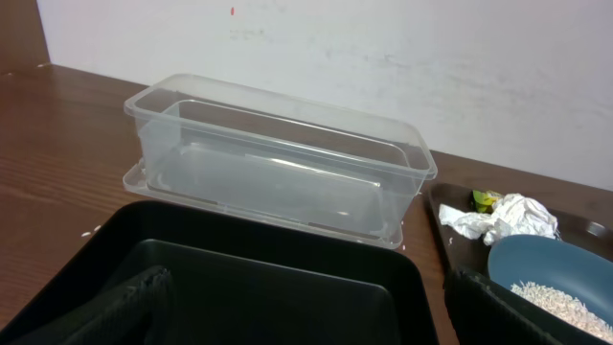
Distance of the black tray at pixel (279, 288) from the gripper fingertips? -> 197 millimetres away.
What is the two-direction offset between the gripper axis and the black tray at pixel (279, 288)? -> The gripper should go 26 millimetres left and 143 millimetres down.
